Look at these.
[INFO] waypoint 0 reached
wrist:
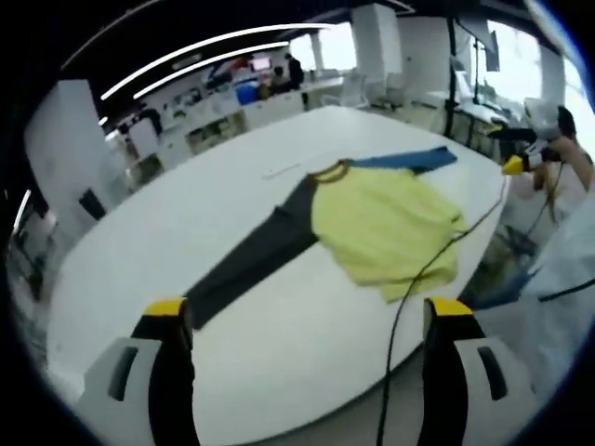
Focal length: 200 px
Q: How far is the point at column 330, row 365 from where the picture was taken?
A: I'd say 218 millimetres.
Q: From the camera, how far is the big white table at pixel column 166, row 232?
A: Roughly 497 millimetres from the viewpoint.
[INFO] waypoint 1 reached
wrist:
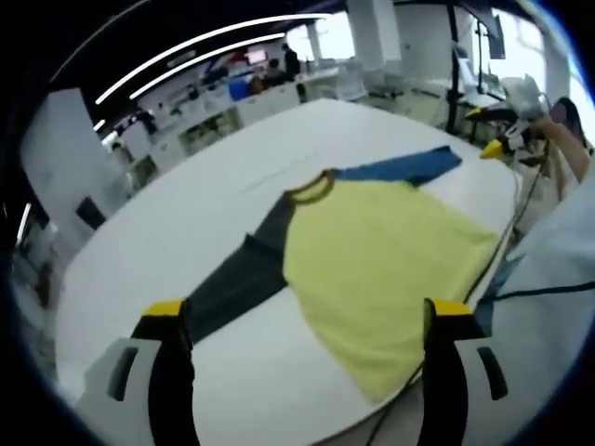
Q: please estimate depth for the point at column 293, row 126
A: About 826 millimetres from the camera.
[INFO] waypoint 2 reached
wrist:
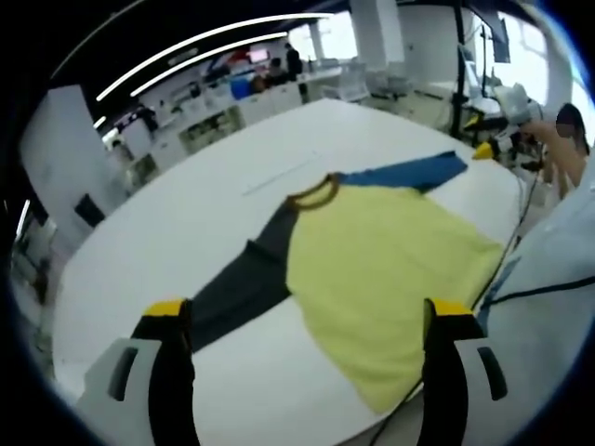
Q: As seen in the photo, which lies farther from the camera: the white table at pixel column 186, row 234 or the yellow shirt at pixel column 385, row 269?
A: The white table is further.
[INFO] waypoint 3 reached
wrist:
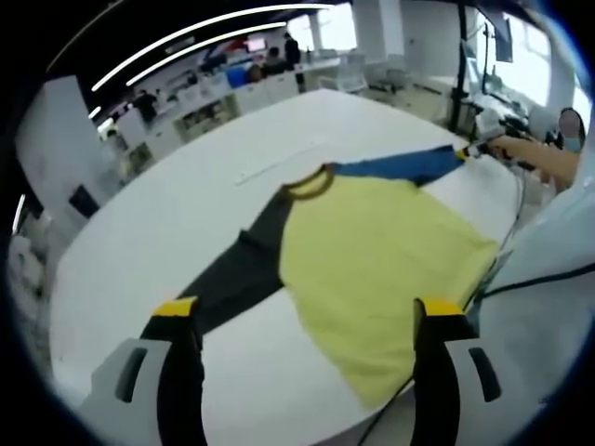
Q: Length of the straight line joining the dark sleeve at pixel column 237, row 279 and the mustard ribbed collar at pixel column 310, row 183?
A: approx 264 millimetres
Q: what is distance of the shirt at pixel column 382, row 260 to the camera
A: It's 304 millimetres away.
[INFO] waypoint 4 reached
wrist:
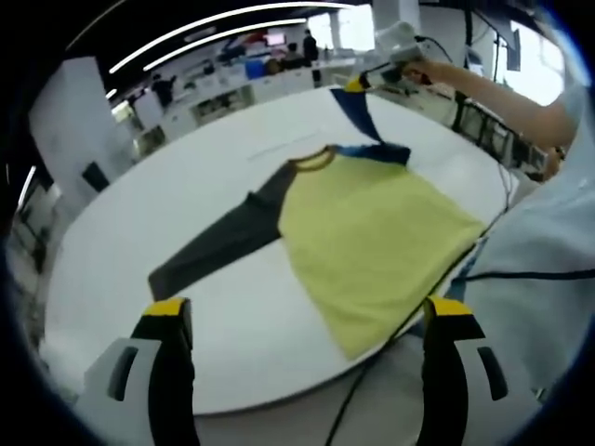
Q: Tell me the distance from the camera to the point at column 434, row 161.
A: That's 457 millimetres.
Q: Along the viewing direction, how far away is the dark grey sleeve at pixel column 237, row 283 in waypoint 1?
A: Close to 337 millimetres.
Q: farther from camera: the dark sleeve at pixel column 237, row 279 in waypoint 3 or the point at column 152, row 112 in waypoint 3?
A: I think the point at column 152, row 112 in waypoint 3.
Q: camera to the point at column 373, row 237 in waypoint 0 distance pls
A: Depth: 359 millimetres.
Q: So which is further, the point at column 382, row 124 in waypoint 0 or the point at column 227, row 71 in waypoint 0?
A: That's the point at column 227, row 71 in waypoint 0.
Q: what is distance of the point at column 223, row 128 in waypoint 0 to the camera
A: 3969 millimetres, roughly.
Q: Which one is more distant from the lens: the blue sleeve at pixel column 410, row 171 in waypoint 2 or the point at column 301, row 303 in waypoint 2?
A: My answer is the blue sleeve at pixel column 410, row 171 in waypoint 2.
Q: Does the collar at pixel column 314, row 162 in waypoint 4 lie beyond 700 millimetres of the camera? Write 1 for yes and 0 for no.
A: 0
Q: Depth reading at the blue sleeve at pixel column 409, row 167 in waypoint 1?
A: Somewhere near 462 millimetres.
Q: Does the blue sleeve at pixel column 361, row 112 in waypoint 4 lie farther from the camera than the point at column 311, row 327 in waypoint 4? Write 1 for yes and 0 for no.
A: 1
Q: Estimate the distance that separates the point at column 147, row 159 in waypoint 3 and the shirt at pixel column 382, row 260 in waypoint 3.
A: Around 3457 millimetres, point to point.
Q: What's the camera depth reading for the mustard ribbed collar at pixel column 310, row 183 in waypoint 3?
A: Depth: 454 millimetres.
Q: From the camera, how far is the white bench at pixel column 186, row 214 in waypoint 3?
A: I'd say 472 millimetres.
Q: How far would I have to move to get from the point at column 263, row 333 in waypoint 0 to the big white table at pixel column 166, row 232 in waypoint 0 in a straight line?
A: They're about 447 millimetres apart.
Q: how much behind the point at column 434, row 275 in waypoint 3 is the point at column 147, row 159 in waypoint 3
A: Looks like 2025 millimetres.
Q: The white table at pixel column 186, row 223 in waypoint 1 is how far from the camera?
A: It's roughly 505 millimetres from the lens.
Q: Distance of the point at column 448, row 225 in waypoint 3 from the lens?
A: It's roughly 317 millimetres from the lens.
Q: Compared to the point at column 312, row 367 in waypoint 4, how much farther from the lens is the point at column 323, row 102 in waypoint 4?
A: Approximately 639 millimetres.
